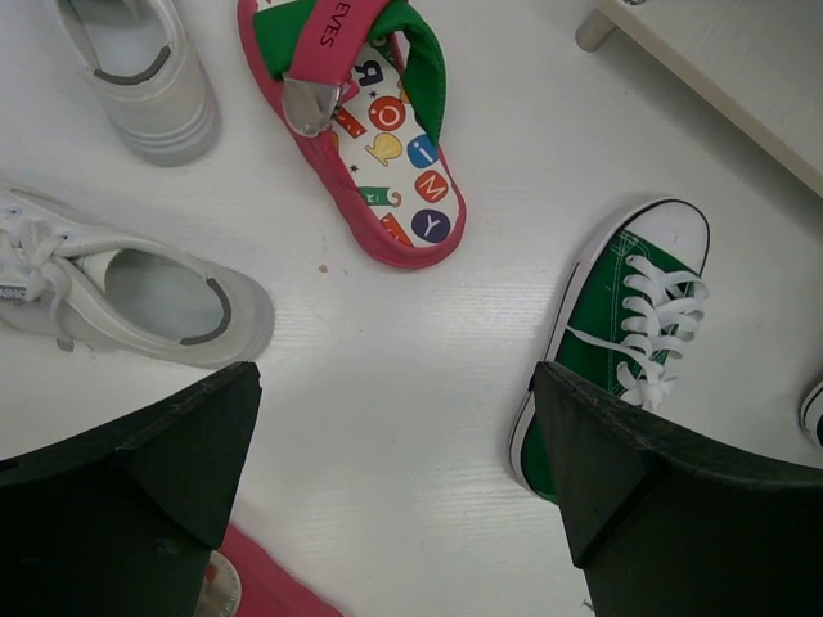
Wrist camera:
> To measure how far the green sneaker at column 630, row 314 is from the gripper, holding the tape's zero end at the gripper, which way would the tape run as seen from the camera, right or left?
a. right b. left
a.
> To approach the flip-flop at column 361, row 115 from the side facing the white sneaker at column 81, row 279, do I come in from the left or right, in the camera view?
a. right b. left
b.
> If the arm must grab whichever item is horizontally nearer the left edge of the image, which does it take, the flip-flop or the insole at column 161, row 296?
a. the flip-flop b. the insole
b.
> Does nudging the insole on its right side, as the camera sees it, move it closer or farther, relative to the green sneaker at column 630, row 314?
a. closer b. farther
b.
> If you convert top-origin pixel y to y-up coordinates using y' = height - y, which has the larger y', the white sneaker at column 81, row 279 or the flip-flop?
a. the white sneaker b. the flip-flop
b.
